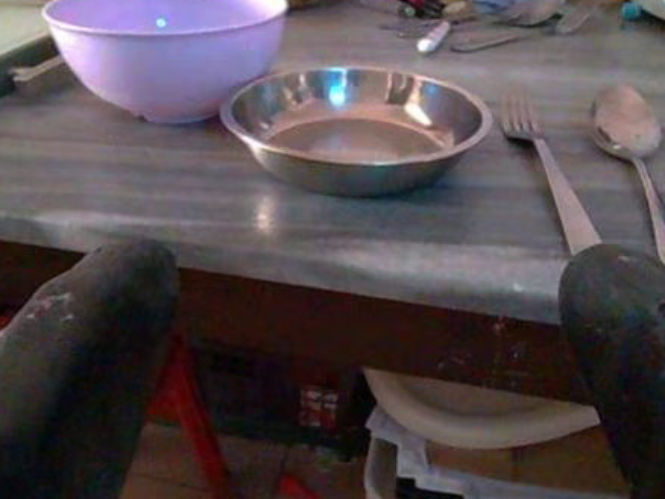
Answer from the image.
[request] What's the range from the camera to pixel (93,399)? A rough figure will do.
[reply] Roughly 7 centimetres from the viewpoint.
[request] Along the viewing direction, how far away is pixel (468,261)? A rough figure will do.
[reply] Estimated at 26 centimetres.
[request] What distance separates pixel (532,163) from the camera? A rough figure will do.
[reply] Around 34 centimetres.
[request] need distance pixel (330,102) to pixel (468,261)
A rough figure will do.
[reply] 15 centimetres
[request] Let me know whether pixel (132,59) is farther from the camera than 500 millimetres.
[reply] No
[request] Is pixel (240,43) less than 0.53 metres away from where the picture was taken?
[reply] Yes
